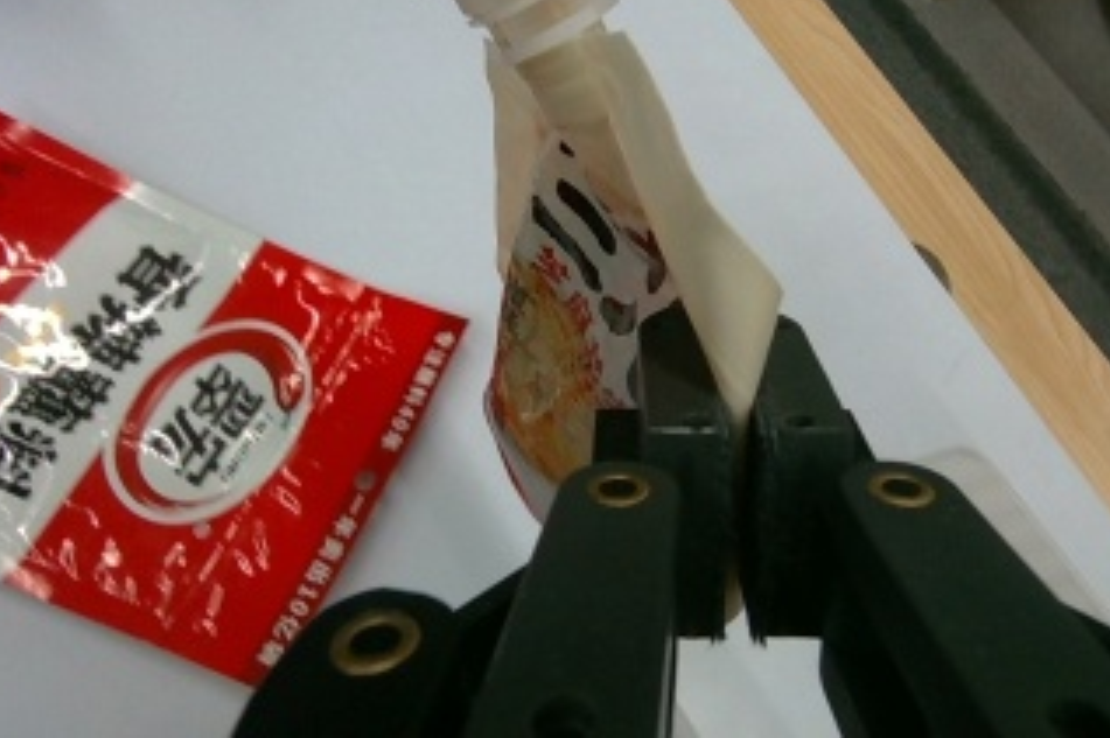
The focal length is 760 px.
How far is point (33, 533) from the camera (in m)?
0.268
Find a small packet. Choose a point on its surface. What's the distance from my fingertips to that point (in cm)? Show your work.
Where the fingertips would meet: at (706, 362), depth ≈ 11.2 cm
Small packet: at (169, 386), depth ≈ 30.0 cm
Ahead = object depth − fingertip depth = 30.0 − 11.2 = 18.8 cm
Right of the fingertips ≈ -19.8 cm
Down from the fingertips ≈ 2.1 cm
Straight-line distance = √(ahead² + right² + down²) = √(18.8² + (-19.8)² + 2.1²) = 27.4 cm
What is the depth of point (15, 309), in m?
0.287
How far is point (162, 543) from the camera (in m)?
0.277
